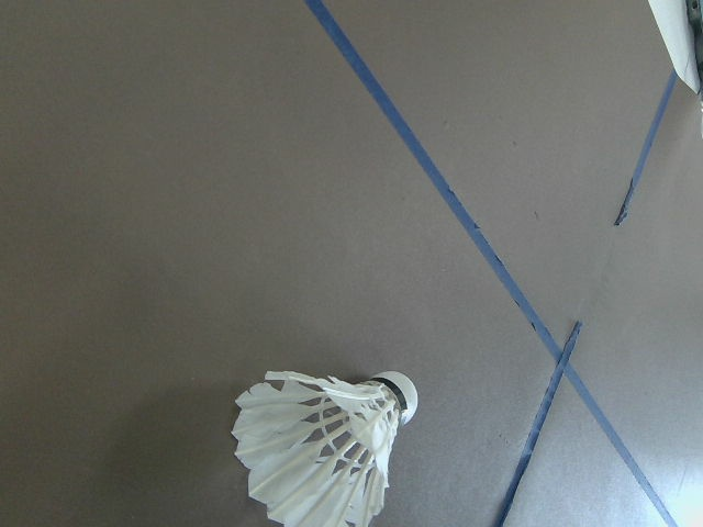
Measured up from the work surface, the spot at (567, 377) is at 0.0 centimeters.
